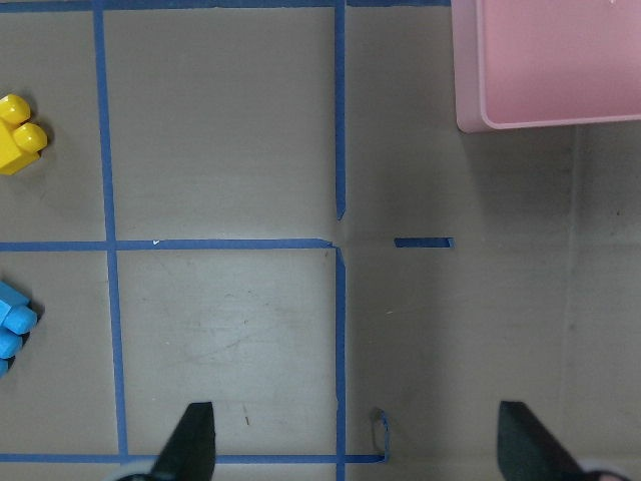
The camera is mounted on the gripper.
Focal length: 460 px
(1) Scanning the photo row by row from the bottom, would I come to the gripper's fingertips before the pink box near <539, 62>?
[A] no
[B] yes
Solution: [B]
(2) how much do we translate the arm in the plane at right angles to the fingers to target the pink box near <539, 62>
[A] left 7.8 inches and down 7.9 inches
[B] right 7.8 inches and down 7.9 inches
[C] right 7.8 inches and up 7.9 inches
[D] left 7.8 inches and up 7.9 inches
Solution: [C]
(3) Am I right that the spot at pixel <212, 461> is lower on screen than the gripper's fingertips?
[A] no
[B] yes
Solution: [B]
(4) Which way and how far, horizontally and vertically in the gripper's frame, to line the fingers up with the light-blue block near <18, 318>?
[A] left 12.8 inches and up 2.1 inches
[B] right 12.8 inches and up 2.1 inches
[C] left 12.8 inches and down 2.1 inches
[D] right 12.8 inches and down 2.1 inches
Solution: [C]
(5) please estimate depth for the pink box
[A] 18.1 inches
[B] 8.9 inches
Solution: [A]
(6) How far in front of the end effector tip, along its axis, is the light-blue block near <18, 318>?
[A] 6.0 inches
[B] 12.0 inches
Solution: [B]
